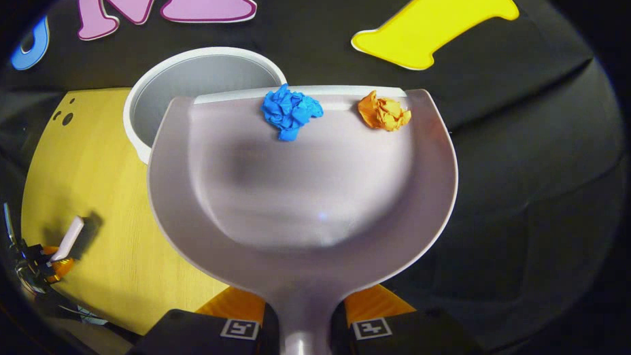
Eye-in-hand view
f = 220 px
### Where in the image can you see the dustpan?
(300,207)

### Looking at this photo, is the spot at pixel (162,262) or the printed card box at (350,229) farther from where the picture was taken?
This image doesn't seem to have a printed card box in it.

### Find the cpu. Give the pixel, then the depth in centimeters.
I can't find the cpu in this picture.

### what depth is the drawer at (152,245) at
I can't tell, because I don't see any drawer.

